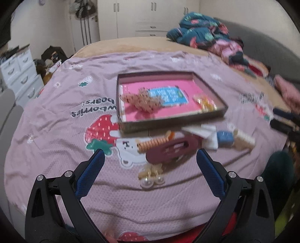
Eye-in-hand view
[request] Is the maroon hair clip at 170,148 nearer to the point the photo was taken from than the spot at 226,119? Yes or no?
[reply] Yes
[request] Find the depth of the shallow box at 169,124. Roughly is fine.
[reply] 26cm
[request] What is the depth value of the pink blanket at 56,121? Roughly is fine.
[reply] 25cm
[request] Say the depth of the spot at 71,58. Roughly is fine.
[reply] 57cm
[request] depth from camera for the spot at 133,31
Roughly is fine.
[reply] 200cm
